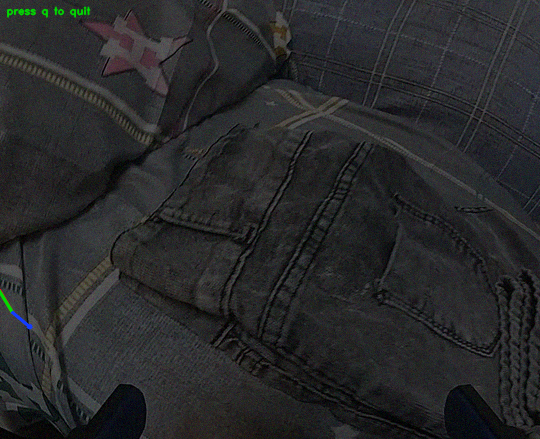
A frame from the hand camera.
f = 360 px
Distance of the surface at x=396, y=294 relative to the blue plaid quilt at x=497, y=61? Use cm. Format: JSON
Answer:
{"value_cm": 43.9}
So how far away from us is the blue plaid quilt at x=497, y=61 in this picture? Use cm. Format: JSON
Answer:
{"value_cm": 40.8}
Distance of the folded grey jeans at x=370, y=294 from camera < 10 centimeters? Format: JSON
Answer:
{"value": false}
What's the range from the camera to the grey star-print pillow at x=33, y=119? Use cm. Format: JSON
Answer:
{"value_cm": 17.5}
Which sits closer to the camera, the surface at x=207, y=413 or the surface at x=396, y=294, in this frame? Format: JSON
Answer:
{"value": "surface at x=207, y=413"}
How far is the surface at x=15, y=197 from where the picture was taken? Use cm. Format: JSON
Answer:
{"value_cm": 17.2}
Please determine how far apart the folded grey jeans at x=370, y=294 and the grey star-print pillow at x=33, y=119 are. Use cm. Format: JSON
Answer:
{"value_cm": 22.1}
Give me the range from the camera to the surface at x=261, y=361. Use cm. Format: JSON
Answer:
{"value_cm": 16.6}
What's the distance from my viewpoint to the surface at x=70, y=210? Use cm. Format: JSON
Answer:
{"value_cm": 20.5}
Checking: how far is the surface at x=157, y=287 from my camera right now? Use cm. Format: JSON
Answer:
{"value_cm": 18.0}
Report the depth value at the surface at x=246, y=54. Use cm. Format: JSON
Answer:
{"value_cm": 38.5}
